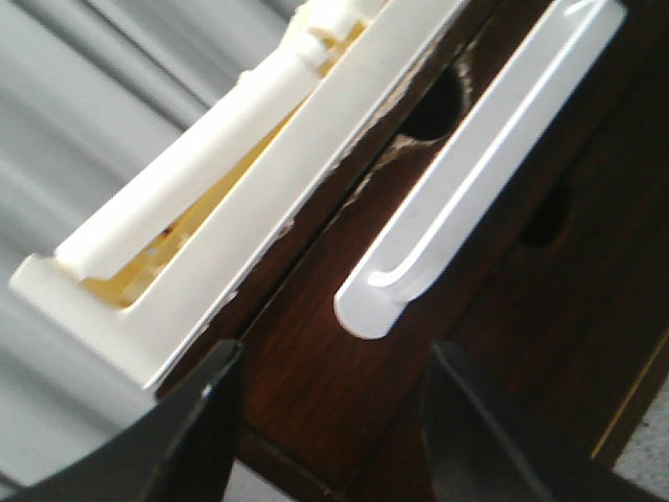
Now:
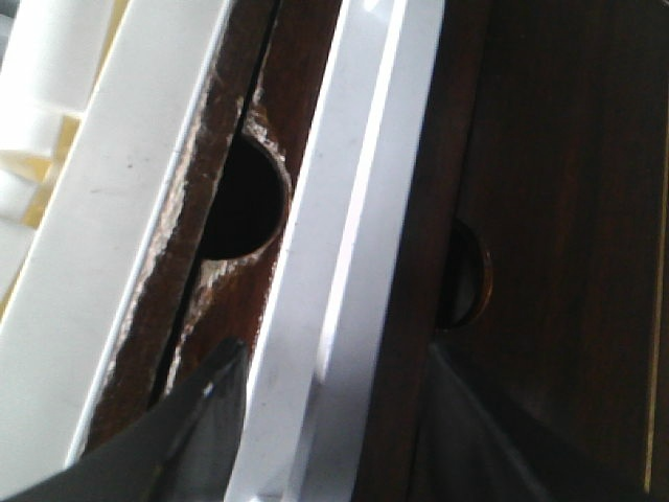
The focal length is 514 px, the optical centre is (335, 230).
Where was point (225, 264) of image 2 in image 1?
[411, 139]
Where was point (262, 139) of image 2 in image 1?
[463, 74]
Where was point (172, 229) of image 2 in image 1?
[393, 106]
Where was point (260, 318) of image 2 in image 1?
[416, 180]
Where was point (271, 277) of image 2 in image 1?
[432, 159]
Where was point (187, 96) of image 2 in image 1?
[429, 32]
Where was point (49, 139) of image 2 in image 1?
[346, 30]
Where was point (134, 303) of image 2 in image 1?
[358, 139]
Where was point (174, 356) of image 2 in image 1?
[366, 177]
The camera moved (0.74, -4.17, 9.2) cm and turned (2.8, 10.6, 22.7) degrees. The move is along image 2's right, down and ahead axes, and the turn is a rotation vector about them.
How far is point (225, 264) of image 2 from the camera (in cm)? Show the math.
Same point in image 1: (411, 139)
Lens distortion: small
Corrected for the turn = (411, 139) rotated by (-2.8, -10.6, -22.7) degrees = (282, 161)
Parallax in y = 161 - 264 = -103 px
Pixels from centre = 161 - 230 = -69 px
Depth = (focal length * move down - pixels from centre * move ahead) / parallax = (514 * (-4.17) - (-69) * 9.2) / (-103) = (-2143.38 - (-634.8)) / (-103) = -1508.58 / (-103) = 14.6 cm
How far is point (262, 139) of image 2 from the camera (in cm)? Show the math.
Same point in image 1: (463, 74)
Lens distortion: small
Corrected for the turn = (463, 74) rotated by (-2.8, -10.6, -22.7) degrees = (304, 85)
Parallax in y = 85 - 139 = -54 px
Pixels from centre = 85 - 230 = -145 px
Depth = (focal length * move down - pixels from centre * move ahead) / parallax = (514 * (-4.17) - (-145) * 9.2) / (-54) = (-2143.38 - (-1334)) / (-54) = -809.38 / (-54) = 15.0 cm
